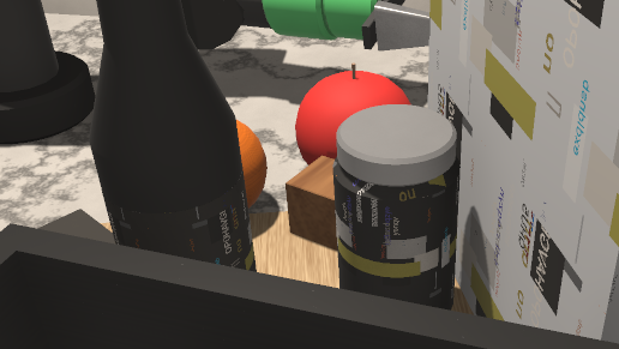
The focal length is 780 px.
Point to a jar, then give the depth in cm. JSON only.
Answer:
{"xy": [397, 204], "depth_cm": 36.0}

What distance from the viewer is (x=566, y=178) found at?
28.0 centimetres

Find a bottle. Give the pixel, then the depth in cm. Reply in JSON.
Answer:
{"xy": [160, 104], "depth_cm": 30.4}

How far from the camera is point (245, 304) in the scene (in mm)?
266

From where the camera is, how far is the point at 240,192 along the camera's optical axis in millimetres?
341

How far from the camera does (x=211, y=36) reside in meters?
0.640

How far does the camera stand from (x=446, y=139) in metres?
0.364

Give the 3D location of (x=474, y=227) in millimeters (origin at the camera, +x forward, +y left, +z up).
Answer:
(399, -85, -27)

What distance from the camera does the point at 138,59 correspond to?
30.0 cm

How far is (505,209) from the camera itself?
349mm

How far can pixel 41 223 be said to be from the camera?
1.729 ft

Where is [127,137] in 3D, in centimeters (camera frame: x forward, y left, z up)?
(30.7, 6.9, 1.4)
